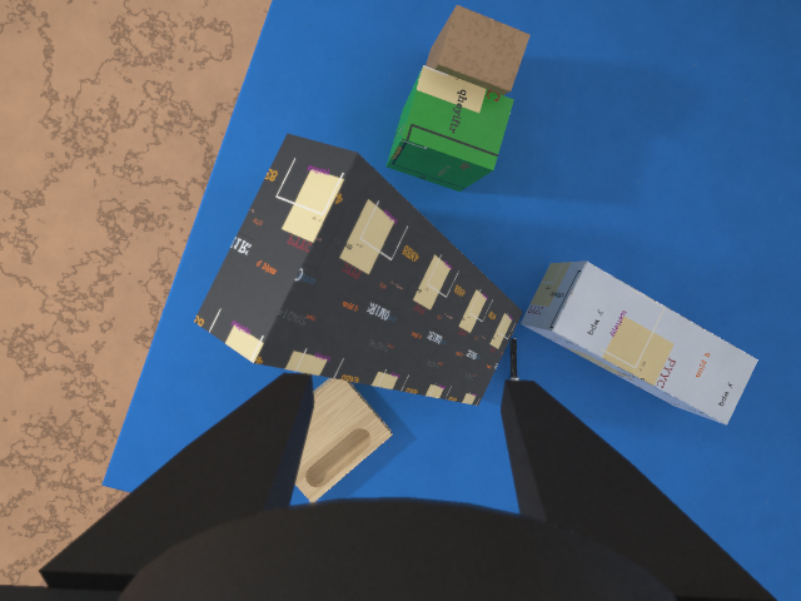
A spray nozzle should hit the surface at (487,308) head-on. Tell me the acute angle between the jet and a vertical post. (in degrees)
49°
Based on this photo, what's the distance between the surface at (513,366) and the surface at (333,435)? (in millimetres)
155 mm
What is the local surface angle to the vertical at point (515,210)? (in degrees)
90°
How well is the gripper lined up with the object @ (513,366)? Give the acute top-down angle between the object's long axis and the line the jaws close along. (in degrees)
87°
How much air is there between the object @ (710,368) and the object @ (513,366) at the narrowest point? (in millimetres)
12 mm
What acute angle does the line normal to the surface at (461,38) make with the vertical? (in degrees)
11°
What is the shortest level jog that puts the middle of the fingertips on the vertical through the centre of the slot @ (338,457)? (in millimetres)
114 mm
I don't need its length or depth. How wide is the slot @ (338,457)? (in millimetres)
18 mm
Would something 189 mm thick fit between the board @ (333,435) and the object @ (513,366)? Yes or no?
no
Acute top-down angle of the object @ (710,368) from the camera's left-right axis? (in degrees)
27°
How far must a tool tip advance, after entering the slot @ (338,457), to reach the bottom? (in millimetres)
11 mm
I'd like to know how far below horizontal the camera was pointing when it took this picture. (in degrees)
80°
